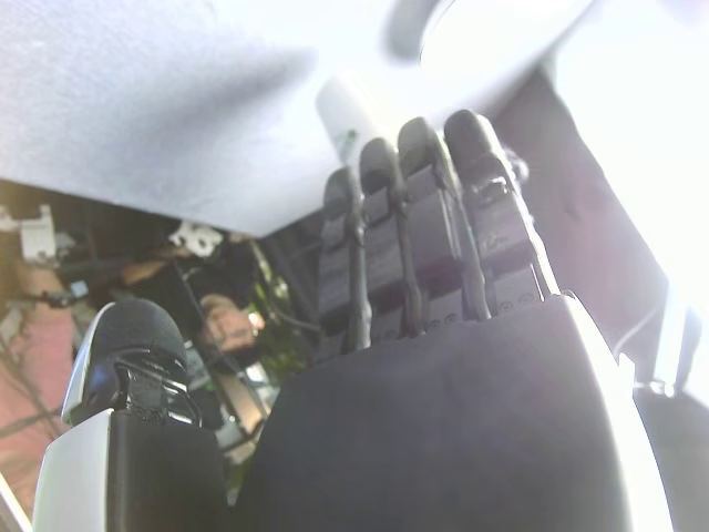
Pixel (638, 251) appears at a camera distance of 62.3 cm.
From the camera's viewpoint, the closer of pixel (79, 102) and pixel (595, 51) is pixel (79, 102).
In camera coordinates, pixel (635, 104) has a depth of 53.0 cm.
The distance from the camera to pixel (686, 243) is 56.2 cm.
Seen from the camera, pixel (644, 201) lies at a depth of 58.9 cm.
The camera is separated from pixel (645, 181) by 57.5 cm.
